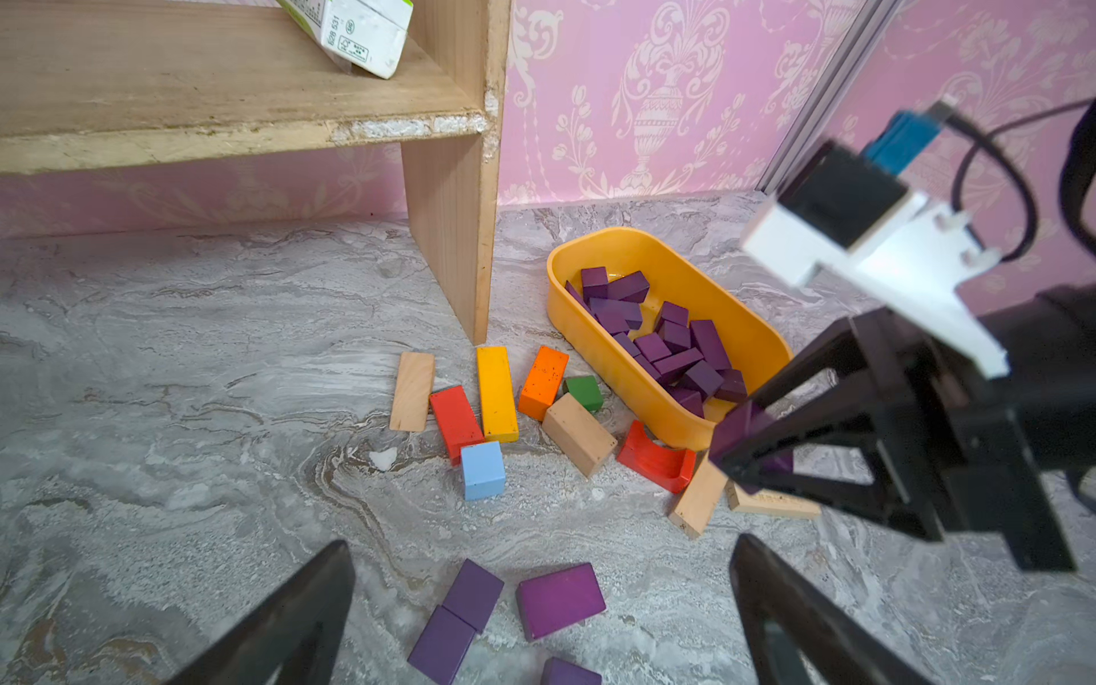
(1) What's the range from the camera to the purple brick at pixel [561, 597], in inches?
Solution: 10
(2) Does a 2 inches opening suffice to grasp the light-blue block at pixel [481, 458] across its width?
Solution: Yes
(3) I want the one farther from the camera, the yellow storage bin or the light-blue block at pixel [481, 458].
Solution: yellow storage bin
